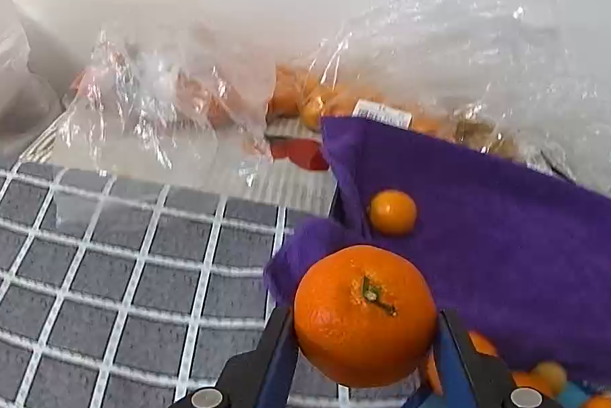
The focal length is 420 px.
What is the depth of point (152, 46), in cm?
30.6
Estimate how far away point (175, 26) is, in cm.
32.4
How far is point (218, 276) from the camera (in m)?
0.234
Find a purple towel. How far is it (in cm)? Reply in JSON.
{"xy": [519, 249], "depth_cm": 32.8}
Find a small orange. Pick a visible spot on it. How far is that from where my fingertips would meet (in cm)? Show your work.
Where the fingertips would meet: pixel (364, 322), depth ≈ 13.1 cm
Small orange: pixel (362, 307), depth ≈ 10.4 cm
Forward = object depth - fingertip depth = 10.4 - 13.1 = -2.7 cm
Right of the fingertips ≈ 0.0 cm
Down from the fingertips ≈ -1.1 cm
Total distance = √(forward² + right² + down²) = √((-2.7)² + 0.0² + (-1.1)²) = 2.9 cm
